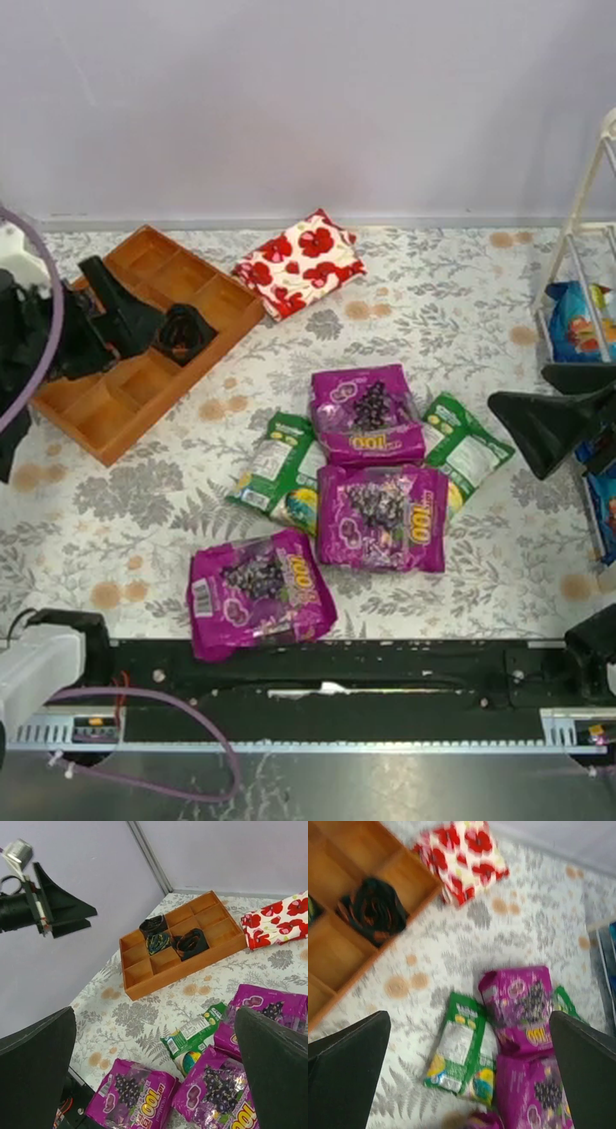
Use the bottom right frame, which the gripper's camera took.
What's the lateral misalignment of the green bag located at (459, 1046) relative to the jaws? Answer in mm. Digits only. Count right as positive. -24
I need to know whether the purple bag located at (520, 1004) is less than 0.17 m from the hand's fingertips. no
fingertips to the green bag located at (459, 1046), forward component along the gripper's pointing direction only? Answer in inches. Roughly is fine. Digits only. 5
